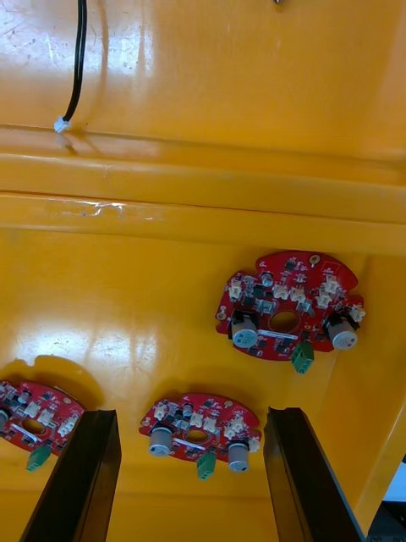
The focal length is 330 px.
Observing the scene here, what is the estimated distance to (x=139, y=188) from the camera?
13.0cm

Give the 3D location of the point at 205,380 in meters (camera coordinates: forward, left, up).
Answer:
(0.250, -0.008, -0.089)

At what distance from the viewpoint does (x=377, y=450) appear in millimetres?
194

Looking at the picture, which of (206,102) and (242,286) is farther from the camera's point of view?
(242,286)

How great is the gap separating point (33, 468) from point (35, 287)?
6.14 inches

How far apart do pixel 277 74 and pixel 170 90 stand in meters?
0.06

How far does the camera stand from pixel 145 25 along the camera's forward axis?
0.529 feet

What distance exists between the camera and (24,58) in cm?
16.5

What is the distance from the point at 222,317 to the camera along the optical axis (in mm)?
220

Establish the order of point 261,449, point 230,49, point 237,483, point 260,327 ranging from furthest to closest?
1. point 237,483
2. point 261,449
3. point 260,327
4. point 230,49

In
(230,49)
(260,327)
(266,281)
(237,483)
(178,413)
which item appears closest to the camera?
(230,49)

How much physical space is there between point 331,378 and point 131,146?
0.711ft

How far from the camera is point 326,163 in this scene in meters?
0.17

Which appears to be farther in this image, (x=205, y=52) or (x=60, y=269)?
(x=60, y=269)

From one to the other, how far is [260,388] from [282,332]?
0.06m

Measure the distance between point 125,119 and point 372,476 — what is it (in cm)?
25.4

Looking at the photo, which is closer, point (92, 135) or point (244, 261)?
point (92, 135)

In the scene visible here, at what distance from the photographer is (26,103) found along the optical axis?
0.570 ft

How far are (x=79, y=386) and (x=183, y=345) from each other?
0.287 ft

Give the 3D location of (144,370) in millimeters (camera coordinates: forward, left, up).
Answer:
(244, 37, -79)

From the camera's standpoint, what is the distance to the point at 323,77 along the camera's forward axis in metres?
0.17

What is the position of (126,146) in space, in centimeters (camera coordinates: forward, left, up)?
(16.0, 3.3, 5.6)

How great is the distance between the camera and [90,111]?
0.18m
